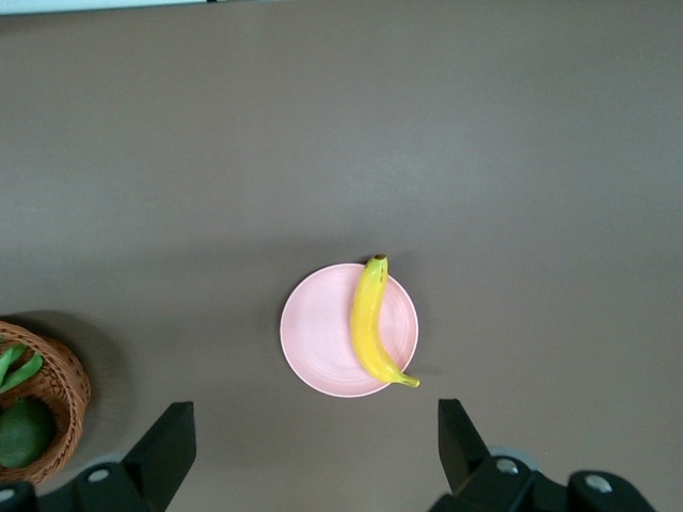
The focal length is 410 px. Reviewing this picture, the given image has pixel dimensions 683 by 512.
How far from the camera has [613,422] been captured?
0.640m

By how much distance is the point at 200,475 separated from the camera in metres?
0.637

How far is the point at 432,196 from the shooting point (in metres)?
0.593

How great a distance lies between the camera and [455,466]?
124 mm

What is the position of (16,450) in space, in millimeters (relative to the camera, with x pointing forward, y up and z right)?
(546, -257, -436)

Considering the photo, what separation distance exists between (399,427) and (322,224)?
333 millimetres

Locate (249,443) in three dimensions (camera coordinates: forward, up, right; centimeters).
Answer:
(63.2, -28.6, -14.6)

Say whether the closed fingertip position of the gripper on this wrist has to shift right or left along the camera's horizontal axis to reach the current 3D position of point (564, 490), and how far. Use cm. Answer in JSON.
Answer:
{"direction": "right", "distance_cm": 6.5}

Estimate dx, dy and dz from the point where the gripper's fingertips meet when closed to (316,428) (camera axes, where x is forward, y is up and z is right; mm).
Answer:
(468, -202, -32)

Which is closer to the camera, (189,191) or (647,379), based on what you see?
(189,191)

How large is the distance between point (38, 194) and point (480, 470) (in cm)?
68.5

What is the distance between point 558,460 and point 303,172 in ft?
1.954

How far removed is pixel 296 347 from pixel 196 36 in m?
0.454

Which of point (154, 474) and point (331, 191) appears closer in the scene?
point (154, 474)

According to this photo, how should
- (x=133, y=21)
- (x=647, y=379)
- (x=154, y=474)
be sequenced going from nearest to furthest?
1. (x=154, y=474)
2. (x=133, y=21)
3. (x=647, y=379)

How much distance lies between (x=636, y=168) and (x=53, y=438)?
92.4cm

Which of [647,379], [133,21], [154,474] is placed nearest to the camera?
[154,474]

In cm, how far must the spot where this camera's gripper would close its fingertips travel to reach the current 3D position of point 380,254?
41.5

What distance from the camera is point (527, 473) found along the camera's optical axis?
10.1 cm

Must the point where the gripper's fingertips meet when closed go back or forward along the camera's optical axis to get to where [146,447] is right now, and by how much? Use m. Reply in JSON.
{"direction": "back", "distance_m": 0.047}

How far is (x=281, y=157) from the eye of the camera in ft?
1.910

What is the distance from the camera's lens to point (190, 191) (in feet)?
1.921

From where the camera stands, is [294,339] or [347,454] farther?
[347,454]

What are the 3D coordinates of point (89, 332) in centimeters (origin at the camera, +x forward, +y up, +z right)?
(60.6, -11.1, -37.8)

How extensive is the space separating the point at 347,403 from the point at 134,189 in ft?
1.451

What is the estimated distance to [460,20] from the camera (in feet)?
1.850

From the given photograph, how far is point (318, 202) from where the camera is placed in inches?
23.27
